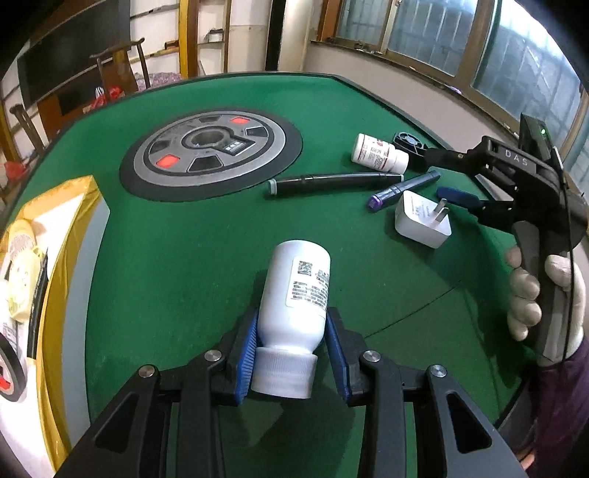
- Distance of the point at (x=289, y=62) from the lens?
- About 134.4 cm
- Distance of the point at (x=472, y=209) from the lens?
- About 19.6 cm
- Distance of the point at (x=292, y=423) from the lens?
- About 9.6 cm
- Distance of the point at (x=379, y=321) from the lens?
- About 13.6 cm
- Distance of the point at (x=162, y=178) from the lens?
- About 18.9 cm
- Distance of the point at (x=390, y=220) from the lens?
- About 19.1 cm
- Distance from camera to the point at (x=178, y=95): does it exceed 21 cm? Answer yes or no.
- Yes
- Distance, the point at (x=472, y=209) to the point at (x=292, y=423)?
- About 27.1 cm
